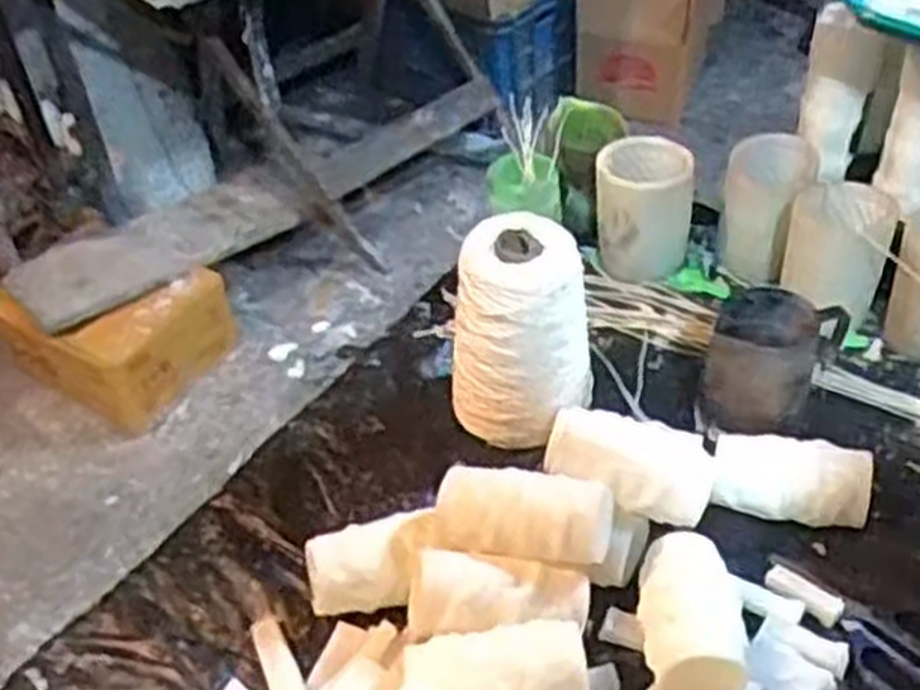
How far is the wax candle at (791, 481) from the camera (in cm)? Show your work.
Edge pixels: (713, 474), (872, 489)
Physical span ≈ 12.6 cm
Span in pixels = √((872 - 713)² + (489 - 474)²) = 160 px
Focal length ≈ 1090 px
Depth = focal length · physical span / span in pixels = 1090 · 12.6 / 160 = 85.8 cm
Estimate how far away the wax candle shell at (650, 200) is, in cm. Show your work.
Edge pixels: (645, 135), (645, 282)
Physical span ≈ 14.4 cm
Span in pixels = 282 - 135 = 147 px
Depth = focal length · physical span / span in pixels = 1090 · 14.4 / 147 = 106.8 cm
